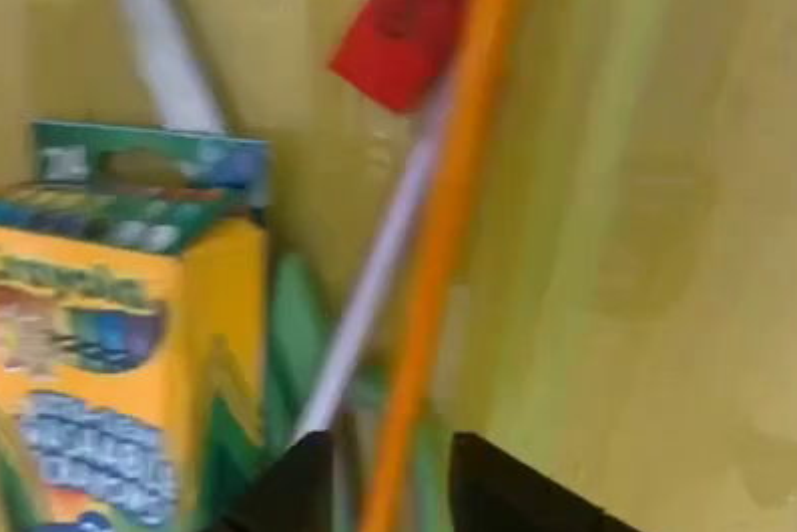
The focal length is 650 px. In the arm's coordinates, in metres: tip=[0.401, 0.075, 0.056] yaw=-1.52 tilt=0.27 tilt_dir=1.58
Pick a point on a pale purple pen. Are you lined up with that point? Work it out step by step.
Pale purple pen: at (372, 282)
Going straight down, the gripper lands at: (449, 319)
Gap right in the image ≈ -0.019 m
Gap up in the image ≈ 0.012 m
Image right, in the arm's axes = (cos(yaw), sin(yaw)) = (cos(-1.52), sin(-1.52)) = (0.051, -0.999)
Image up, in the arm's axes = (-sin(yaw), cos(yaw)) = (0.999, 0.051)
Move = gap right × image right + gap up × image up = -0.019 × (0.051, -0.999) + 0.012 × (0.999, 0.051) = (0.011, 0.020) m
Goal = tip + move = (0.401, 0.075) + (0.011, 0.020) = (0.412, 0.095) m
Distance to move = √(0.011² + 0.020²) = 0.023 m
Lined up (within 0.02 m)? 0.023 ≥ 0.02, so no
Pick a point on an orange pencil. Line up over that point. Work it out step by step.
Orange pencil: at (432, 282)
Going straight down, the gripper lands at: (449, 319)
Gap right in the image ≈ -0.003 m
Gap up in the image ≈ 0.014 m
Image right, in the arm's axes = (cos(yaw), sin(yaw)) = (cos(-1.52), sin(-1.52)) = (0.051, -0.999)
Image up, in the arm's axes = (-sin(yaw), cos(yaw)) = (0.999, 0.051)
Move = gap right × image right + gap up × image up = -0.003 × (0.051, -0.999) + 0.014 × (0.999, 0.051) = (0.014, 0.004) m
Goal = tip + move = (0.401, 0.075) + (0.014, 0.004) = (0.415, 0.079) m
Distance to move = √(0.014² + 0.004²) = 0.015 m
Already lined up (within 0.02 m)? 0.015 < 0.02, so yes
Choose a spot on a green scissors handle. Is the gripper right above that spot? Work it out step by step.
Green scissors handle: at (292, 362)
Going straight down, the gripper lands at: (449, 319)
Gap right in the image ≈ -0.041 m
Gap up in the image ≈ -0.011 m
Image right, in the arm's axes = (cos(yaw), sin(yaw)) = (cos(-1.52), sin(-1.52)) = (0.051, -0.999)
Image up, in the arm's axes = (-sin(yaw), cos(yaw)) = (0.999, 0.051)
Move = gap right × image right + gap up × image up = -0.041 × (0.051, -0.999) + (-0.011) × (0.999, 0.051) = (-0.013, 0.040) m
Goal = tip + move = (0.401, 0.075) + (-0.013, 0.040) = (0.388, 0.115) m
Distance to move = √((-0.013)² + 0.040²) = 0.042 m
Lined up (within 0.02 m)? 0.042 ≥ 0.02, so no
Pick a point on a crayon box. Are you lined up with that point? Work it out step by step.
Crayon box: at (101, 362)
Going straight down, the gripper lands at: (449, 319)
Gap right in the image ≈ -0.081 m
Gap up in the image ≈ -0.005 m
Image right, in the arm's axes = (cos(yaw), sin(yaw)) = (cos(-1.52), sin(-1.52)) = (0.051, -0.999)
Image up, in the arm's axes = (-sin(yaw), cos(yaw)) = (0.999, 0.051)
Move = gap right × image right + gap up × image up = -0.081 × (0.051, -0.999) + (-0.005) × (0.999, 0.051) = (-0.009, 0.081) m
Goal = tip + move = (0.401, 0.075) + (-0.009, 0.081) = (0.392, 0.156) m
Distance to move = √((-0.009)² + 0.081²) = 0.081 m
Lined up (within 0.02 m)? 0.081 ≥ 0.02, so no
